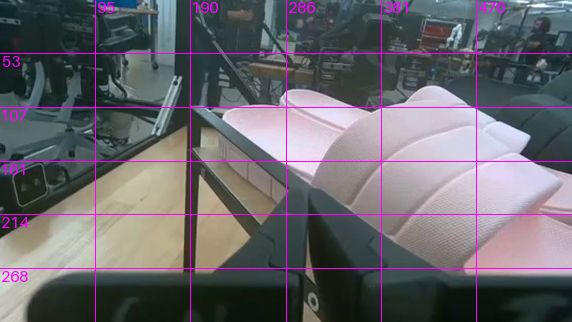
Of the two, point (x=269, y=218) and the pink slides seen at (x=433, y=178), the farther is the pink slides seen at (x=433, y=178).
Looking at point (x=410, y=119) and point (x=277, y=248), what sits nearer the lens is point (x=277, y=248).
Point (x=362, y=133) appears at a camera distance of 156 mm.
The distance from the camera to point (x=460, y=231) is 123 mm.
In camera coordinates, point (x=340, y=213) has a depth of 88 mm.
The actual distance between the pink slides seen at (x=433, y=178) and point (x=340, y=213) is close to 65 mm.
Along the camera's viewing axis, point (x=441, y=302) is 39 mm out.
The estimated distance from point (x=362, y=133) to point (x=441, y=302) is 122 mm.
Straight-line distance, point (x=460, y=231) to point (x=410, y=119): 61 mm.
